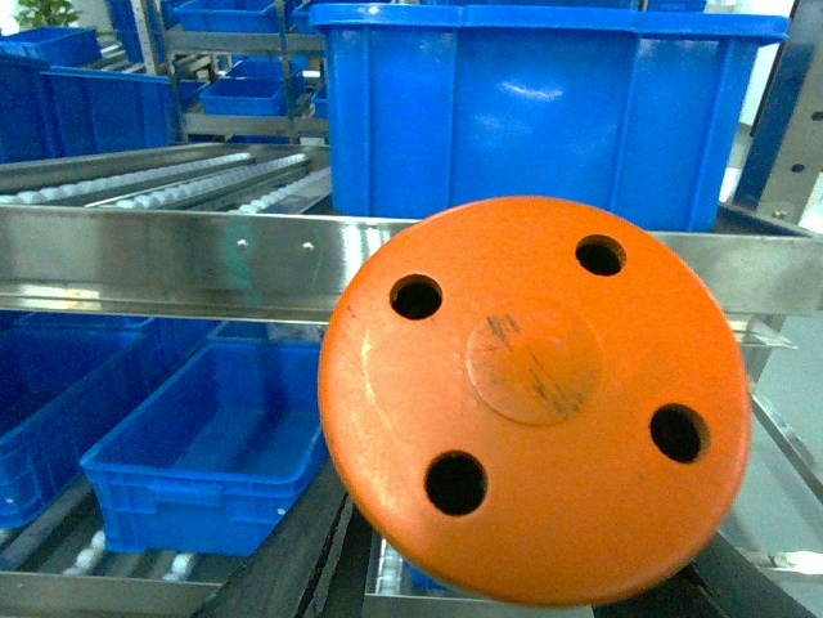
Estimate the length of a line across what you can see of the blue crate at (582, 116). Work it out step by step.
Physical span ≈ 32.0 cm
Opposite edges: (329, 105), (737, 123)
Apparent span = sqrt((737 - 329)^2 + (123 - 105)^2) = 408 px
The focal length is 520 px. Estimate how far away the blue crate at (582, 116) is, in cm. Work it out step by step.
Distance = focal length * physical span / apparent span = 520 * 32.0 / 408 = 40.8 cm
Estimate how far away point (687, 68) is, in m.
0.382
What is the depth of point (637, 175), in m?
0.415
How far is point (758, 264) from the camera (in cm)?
43.2
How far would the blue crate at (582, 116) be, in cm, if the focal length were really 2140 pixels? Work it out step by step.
Distance = focal length * physical span / apparent span = 2140 * 32.0 / 408 = 167.8 cm
